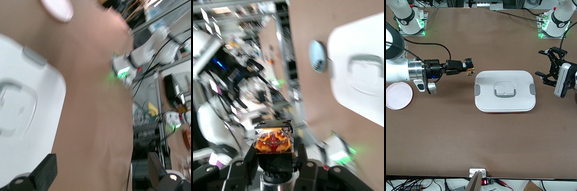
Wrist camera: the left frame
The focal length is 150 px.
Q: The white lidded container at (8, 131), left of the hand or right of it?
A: Left, that's it.
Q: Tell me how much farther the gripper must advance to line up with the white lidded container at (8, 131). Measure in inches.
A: 5.9 in.
